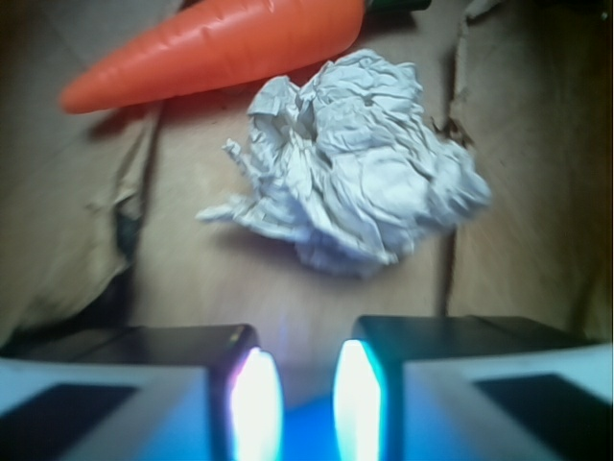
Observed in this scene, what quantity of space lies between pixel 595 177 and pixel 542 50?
57 millimetres

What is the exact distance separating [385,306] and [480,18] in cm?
11.0

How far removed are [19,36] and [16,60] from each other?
1.0 cm

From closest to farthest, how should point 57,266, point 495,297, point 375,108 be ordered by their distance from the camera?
point 375,108 < point 57,266 < point 495,297

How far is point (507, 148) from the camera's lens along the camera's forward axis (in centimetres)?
11.6

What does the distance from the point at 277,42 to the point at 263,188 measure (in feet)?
0.155

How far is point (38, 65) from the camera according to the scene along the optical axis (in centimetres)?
9.4

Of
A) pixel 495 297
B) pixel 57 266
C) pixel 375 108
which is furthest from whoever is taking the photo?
pixel 495 297

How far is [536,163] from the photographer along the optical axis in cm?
11.6

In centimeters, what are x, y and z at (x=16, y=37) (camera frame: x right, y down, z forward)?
(-9.4, -6.7, 9.4)

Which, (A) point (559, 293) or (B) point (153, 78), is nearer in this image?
(B) point (153, 78)

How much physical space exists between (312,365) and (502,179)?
9.6cm

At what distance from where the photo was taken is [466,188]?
58 mm

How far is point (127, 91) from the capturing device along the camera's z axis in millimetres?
83

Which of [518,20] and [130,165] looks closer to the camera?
[130,165]

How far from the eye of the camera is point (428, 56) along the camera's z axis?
11.8 cm

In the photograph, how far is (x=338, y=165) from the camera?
6.5 cm

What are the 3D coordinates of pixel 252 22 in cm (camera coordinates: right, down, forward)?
(-1.1, -5.9, 8.5)

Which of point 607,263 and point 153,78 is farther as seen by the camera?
point 607,263

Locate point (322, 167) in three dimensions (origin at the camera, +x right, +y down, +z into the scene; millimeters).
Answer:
(7, -15, 68)

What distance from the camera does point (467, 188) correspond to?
2.29 inches

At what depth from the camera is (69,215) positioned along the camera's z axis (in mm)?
87

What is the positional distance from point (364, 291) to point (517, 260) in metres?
0.059
